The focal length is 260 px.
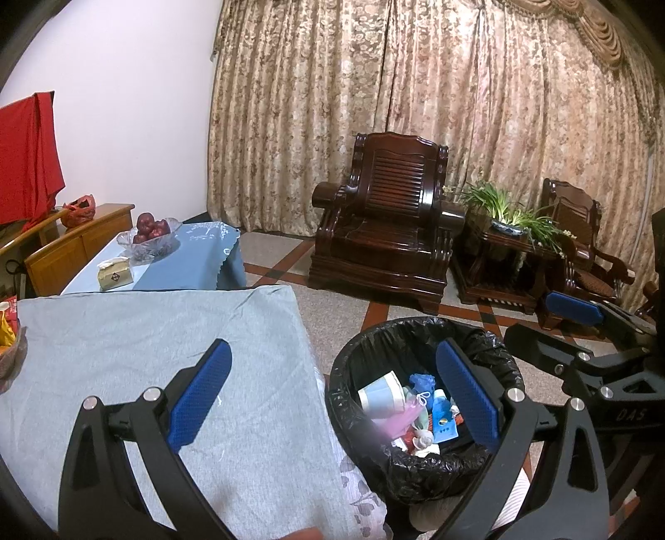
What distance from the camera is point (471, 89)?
141.9 centimetres

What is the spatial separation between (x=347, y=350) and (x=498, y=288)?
150.0 centimetres

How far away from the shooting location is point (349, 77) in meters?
1.626

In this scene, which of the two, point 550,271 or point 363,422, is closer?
point 363,422

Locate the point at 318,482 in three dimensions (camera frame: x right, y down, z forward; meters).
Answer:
(-0.020, 0.251, 0.230)

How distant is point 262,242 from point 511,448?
2.255 metres

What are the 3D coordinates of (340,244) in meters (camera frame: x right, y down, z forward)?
(0.029, -0.156, 1.416)

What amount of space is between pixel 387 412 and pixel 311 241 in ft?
6.489

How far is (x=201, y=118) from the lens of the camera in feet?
6.376

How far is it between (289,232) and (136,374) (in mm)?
2143

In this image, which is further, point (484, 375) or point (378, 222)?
point (378, 222)

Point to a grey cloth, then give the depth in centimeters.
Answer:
[166, 332], 44.0 centimeters

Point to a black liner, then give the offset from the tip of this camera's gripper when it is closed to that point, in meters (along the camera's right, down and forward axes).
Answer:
[420,332], offset (0.177, 0.089, 0.369)

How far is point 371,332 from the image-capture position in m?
0.475

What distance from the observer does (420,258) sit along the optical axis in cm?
131.5

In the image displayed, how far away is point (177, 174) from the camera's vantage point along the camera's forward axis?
1.899 metres

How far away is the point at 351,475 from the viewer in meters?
0.252

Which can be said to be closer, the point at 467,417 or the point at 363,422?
the point at 467,417

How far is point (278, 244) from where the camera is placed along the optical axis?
215.3 centimetres
